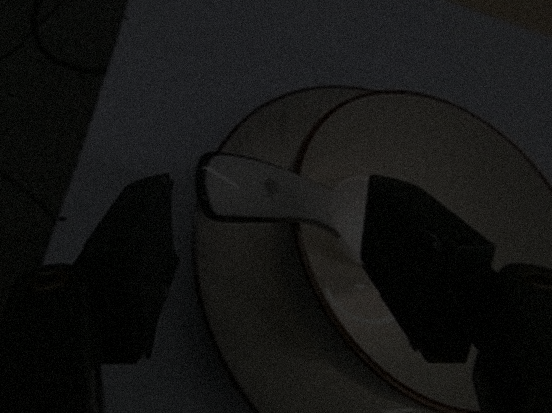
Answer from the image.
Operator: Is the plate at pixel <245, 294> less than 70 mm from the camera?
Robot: No.
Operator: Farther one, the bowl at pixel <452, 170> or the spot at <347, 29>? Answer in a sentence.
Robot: I think the spot at <347, 29>.
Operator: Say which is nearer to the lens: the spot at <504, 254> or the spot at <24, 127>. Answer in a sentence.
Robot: The closer one is the spot at <504, 254>.
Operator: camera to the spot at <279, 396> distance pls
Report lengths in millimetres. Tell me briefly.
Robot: Around 166 mm.
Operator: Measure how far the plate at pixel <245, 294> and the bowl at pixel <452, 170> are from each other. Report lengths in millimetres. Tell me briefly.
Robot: 105 mm or so.
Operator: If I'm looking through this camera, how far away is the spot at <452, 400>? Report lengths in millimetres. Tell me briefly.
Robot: Maybe 134 mm.
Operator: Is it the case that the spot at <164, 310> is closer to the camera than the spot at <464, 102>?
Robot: Yes.
